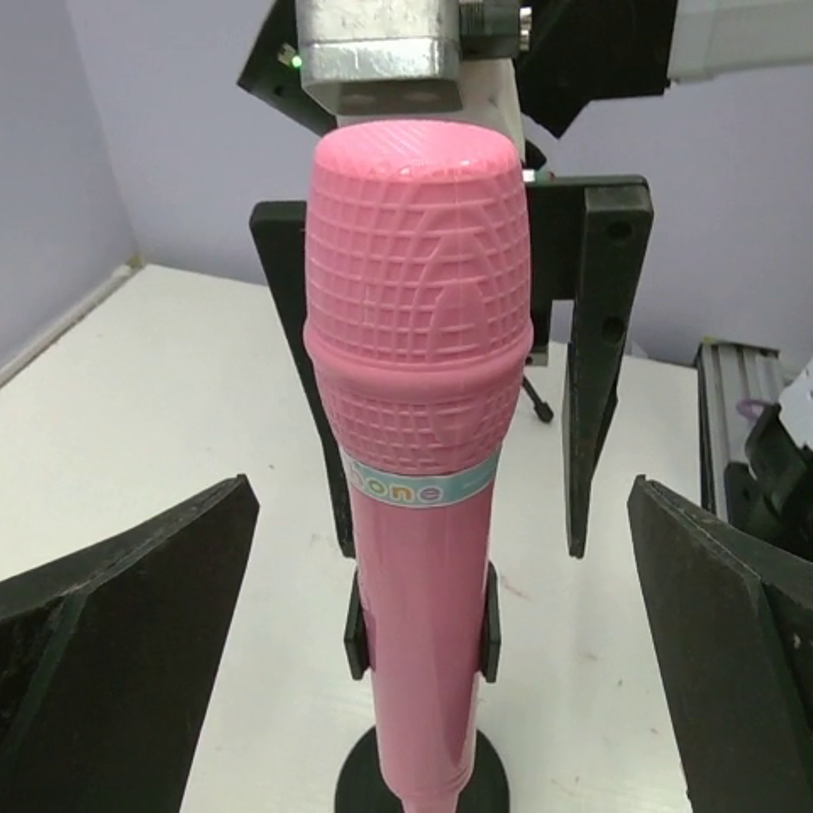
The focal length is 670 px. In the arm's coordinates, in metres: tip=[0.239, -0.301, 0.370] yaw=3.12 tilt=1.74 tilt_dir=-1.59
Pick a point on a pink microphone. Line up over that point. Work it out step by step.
Pink microphone: pixel (417, 334)
Going straight down, the gripper lands: below the image
Error right in the image ~ -0.004 m
Error up in the image ~ -0.005 m, after correcting for the viewing angle (in raw pixels, the point is above the landing spot)
Image right, in the arm's axes = (cos(yaw), sin(yaw)) = (cos(3.12), sin(3.12)) = (-1.000, 0.022)
Image up, in the arm's axes = (-sin(yaw), cos(yaw)) = (-0.022, -1.000)
Move = error right * image right + error up * image up = -0.004 * (-1.000, 0.022) + (-0.005) * (-0.022, -1.000) = (0.004, 0.005) m
Goal = tip + move = (0.239, -0.301) + (0.004, 0.005) = (0.243, -0.296) m
Distance to move = sqrt(0.004**2 + 0.005**2) = 0.006 m
Already lined up (within 0.02 m)? 0.006 < 0.02, so yes
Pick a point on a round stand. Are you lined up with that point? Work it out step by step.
Round stand: pixel (359, 779)
Going straight down, the gripper lands: below the image
Error right in the image ~ -0.047 m
Error up in the image ~ 0.067 m
Image right, in the arm's axes = (cos(yaw), sin(yaw)) = (cos(3.12), sin(3.12)) = (-1.000, 0.022)
Image up, in the arm's axes = (-sin(yaw), cos(yaw)) = (-0.022, -1.000)
Move = error right * image right + error up * image up = -0.047 * (-1.000, 0.022) + 0.067 * (-0.022, -1.000) = (0.046, -0.068) m
Goal = tip + move = (0.239, -0.301) + (0.046, -0.068) = (0.285, -0.369) m
Distance to move = sqrt(0.046**2 + (-0.068)**2) = 0.082 m
Lined up (within 0.02 m)? 0.082 >= 0.02, so no
